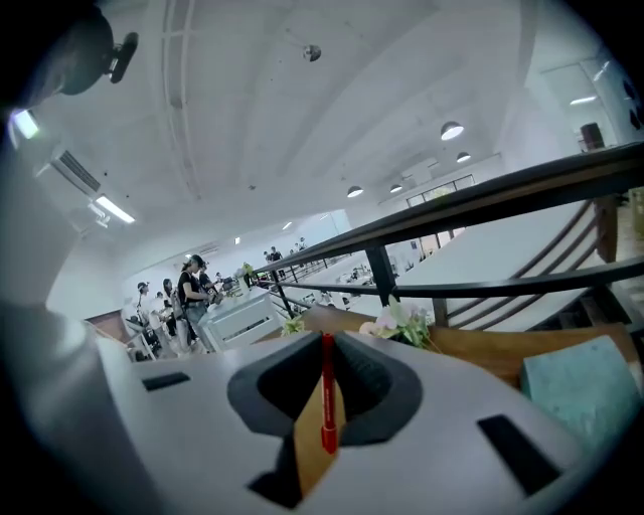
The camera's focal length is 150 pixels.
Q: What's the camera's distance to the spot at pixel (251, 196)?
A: That's 3.76 m.
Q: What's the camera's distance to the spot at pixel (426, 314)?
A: That's 0.30 m.
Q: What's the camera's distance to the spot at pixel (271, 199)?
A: That's 4.04 m.
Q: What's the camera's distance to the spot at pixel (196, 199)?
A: That's 3.07 m.
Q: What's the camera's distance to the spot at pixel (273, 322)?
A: That's 0.82 m.
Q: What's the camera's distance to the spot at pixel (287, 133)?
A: That's 2.69 m.
